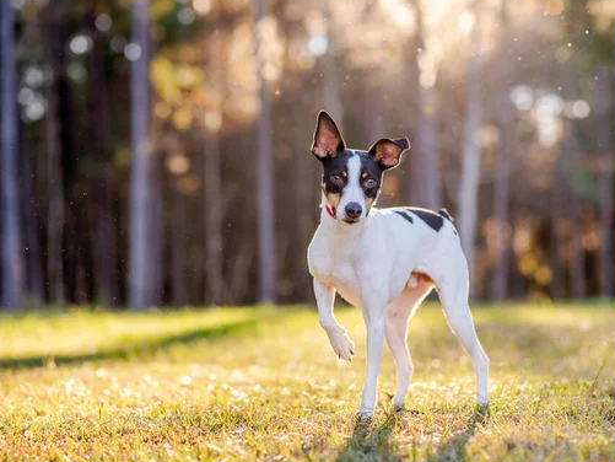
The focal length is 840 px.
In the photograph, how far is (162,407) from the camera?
6582 millimetres

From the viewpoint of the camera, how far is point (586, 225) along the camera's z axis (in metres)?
42.6

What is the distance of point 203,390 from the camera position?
302 inches

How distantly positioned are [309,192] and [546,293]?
18.4 metres

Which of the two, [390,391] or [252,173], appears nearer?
[390,391]

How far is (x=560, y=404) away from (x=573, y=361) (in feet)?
16.3

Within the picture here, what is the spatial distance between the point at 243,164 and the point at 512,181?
12.0m

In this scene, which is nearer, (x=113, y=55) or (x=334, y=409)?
(x=334, y=409)

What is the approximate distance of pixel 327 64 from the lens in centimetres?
2737

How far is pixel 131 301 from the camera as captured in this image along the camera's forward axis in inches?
889

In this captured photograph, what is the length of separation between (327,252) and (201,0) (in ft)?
74.3

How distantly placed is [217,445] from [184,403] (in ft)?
5.67

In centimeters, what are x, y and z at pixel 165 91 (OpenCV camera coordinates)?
(-438, -429, 2612)

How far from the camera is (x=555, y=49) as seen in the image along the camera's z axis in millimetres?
25751

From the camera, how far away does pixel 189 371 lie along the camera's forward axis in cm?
967

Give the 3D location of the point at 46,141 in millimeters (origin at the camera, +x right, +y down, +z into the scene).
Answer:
(-9773, -3329, 31828)

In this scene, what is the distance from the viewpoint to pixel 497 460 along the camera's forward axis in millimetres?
4471

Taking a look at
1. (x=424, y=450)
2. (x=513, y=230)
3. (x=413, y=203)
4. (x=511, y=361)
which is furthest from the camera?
(x=513, y=230)

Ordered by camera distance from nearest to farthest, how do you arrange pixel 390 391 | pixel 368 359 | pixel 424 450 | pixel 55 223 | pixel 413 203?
pixel 424 450
pixel 368 359
pixel 390 391
pixel 413 203
pixel 55 223

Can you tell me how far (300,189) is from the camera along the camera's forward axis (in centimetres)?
3445

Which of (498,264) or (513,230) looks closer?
(498,264)

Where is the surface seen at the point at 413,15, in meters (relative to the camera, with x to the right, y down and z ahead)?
(2.88, -5.88, 22.96)

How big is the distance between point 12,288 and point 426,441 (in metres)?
18.9
